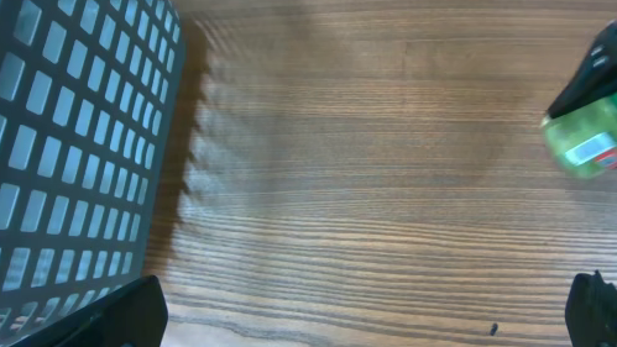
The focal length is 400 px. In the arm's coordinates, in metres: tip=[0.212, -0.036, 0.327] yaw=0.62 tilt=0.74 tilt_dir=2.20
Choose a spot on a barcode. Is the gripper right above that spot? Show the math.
Barcode: at (599, 143)
Where the gripper would land: (369, 278)
Gap right in the image ≈ 0.180 m
Gap up in the image ≈ 0.104 m
Image right, in the arm's axes = (cos(yaw), sin(yaw)) = (cos(0.62), sin(0.62)) = (0.814, 0.581)
Image up, in the arm's axes = (-sin(yaw), cos(yaw)) = (-0.581, 0.814)
Move = gap right * image right + gap up * image up = 0.180 * (0.814, 0.581) + 0.104 * (-0.581, 0.814) = (0.086, 0.189) m
Goal = tip + move = (0.212, -0.036) + (0.086, 0.189) = (0.298, 0.153) m
Distance to move = sqrt(0.086^2 + 0.189^2) = 0.208 m
Lined up (within 0.02 m)? 0.208 >= 0.02, so no
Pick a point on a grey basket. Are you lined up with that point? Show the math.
Grey basket: at (79, 51)
Where the gripper would land: (369, 278)
Gap right in the image ≈ -0.207 m
Gap up in the image ≈ 0.155 m
Image right, in the arm's axes = (cos(yaw), sin(yaw)) = (cos(0.62), sin(0.62)) = (0.814, 0.581)
Image up, in the arm's axes = (-sin(yaw), cos(yaw)) = (-0.581, 0.814)
Move = gap right * image right + gap up * image up = -0.207 * (0.814, 0.581) + 0.155 * (-0.581, 0.814) = (-0.259, 0.006) m
Goal = tip + move = (0.212, -0.036) + (-0.259, 0.006) = (-0.047, -0.030) m
Distance to move = sqrt((-0.259)^2 + 0.006^2) = 0.259 m
Lined up (within 0.02 m)? 0.259 >= 0.02, so no
